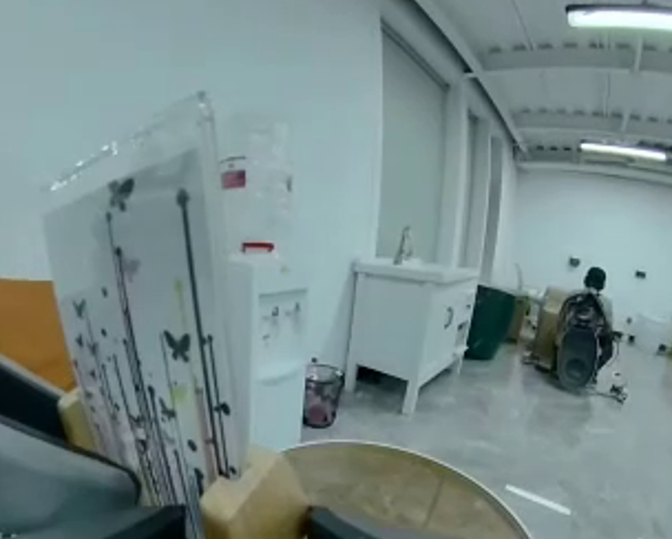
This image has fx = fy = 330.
Along the viewing direction, how far away is the spot at pixel 445,429? -> about 1.66 metres
The spot at pixel 301,356 is how far from the camera? -> about 1.22 metres
Looking at this photo, is the spot at pixel 399,361 farther from the camera than the spot at pixel 244,43? -> yes
Is the spot at pixel 432,182 in excess of 7.2 metres from the lens? -> no
